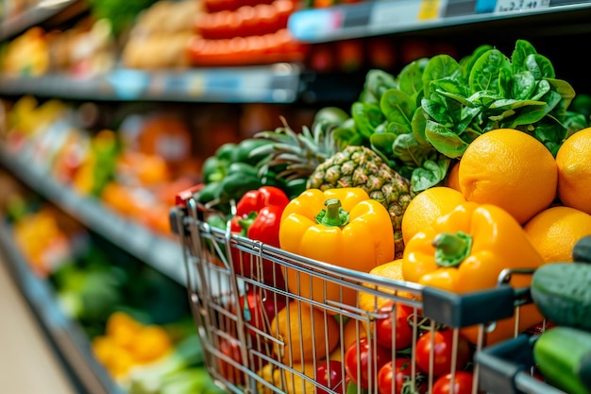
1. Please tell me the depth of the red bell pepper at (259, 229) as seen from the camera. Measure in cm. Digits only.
85.0
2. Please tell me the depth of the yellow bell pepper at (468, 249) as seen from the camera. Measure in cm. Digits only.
67.4
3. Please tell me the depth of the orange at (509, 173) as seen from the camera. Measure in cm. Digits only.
72.0
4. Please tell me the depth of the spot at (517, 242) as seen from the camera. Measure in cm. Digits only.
66.7
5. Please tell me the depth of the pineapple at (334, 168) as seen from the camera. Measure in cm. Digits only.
88.5
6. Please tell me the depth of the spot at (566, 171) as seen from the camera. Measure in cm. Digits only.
73.8
